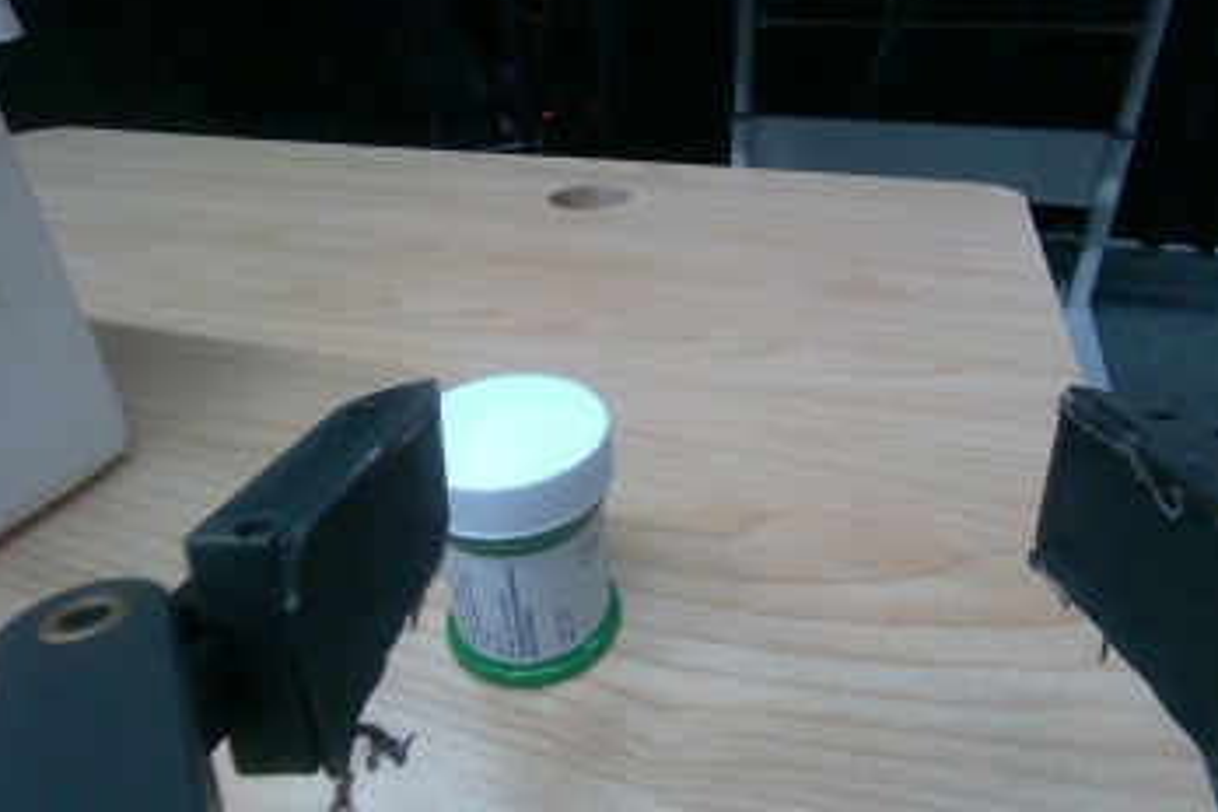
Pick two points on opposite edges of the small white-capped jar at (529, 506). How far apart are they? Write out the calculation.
Actual span ≈ 6.4 cm
Opposite edges: (526, 375), (534, 683)
Apparent span = √((534 − 526)² + (683 − 375)²) = 308 px
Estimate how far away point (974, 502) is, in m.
0.21
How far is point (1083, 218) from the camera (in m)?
1.45
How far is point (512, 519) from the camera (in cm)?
13.7
